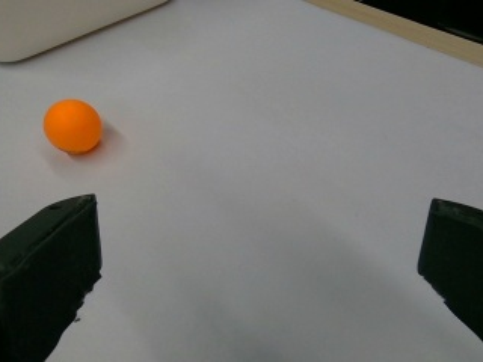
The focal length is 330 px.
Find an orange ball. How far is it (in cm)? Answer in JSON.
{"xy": [71, 118], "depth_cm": 22.9}
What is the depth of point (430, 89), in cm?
29.4
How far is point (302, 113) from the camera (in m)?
0.28
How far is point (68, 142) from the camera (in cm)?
23.2
